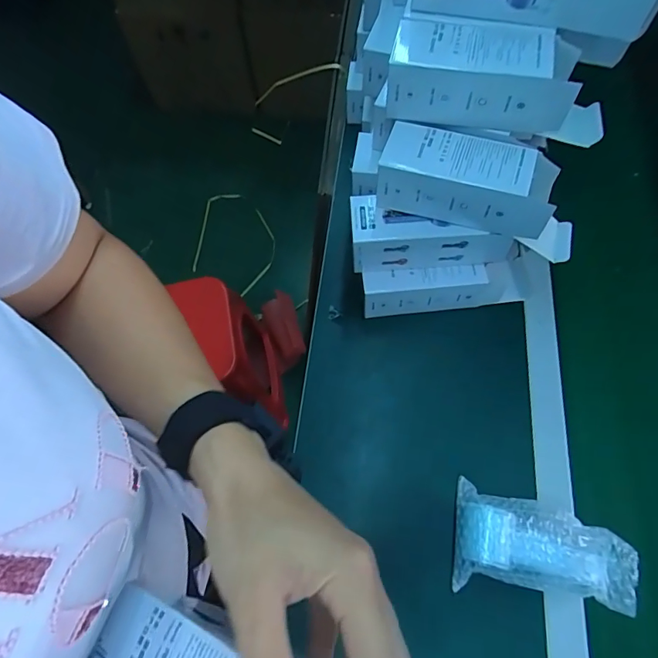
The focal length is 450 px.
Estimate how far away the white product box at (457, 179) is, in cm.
52.6
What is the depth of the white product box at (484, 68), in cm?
49.9
